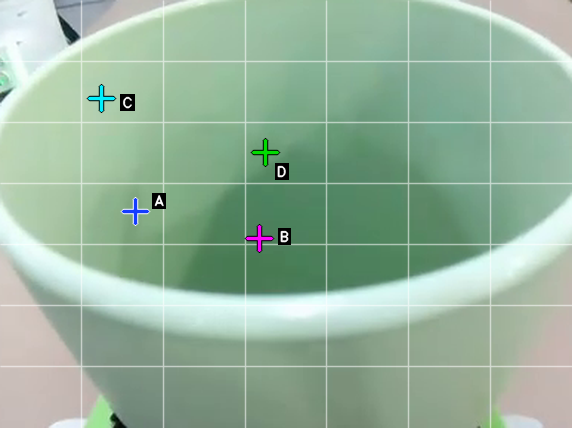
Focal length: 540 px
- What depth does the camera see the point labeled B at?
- The range from the camera to the point labeled B is 141 millimetres.
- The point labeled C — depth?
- The picture puts the point labeled C at a depth of 99 millimetres.
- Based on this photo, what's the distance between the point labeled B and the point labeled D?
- The distance from the point labeled B to the point labeled D is 25 millimetres.
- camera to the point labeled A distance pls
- From the look of it, the point labeled A is 115 millimetres from the camera.
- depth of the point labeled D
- From the look of it, the point labeled D is 127 millimetres from the camera.
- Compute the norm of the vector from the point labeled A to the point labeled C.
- The actual distance between the point labeled A and the point labeled C is close to 28 millimetres.
